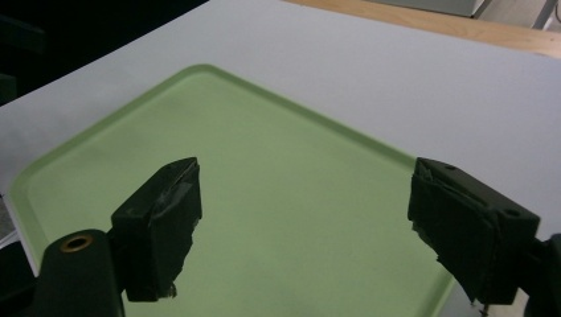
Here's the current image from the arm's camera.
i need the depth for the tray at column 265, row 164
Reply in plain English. The tray at column 265, row 164 appears at a camera distance of 27.6 cm.
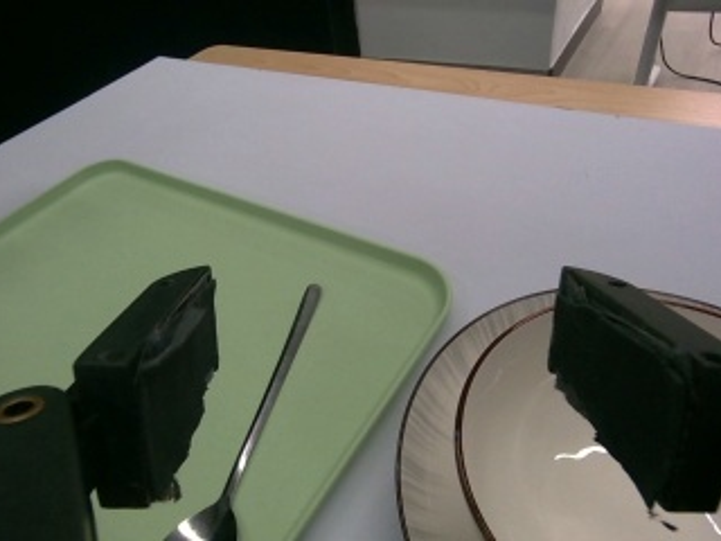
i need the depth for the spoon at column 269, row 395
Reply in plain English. The spoon at column 269, row 395 appears at a camera distance of 26.0 cm.
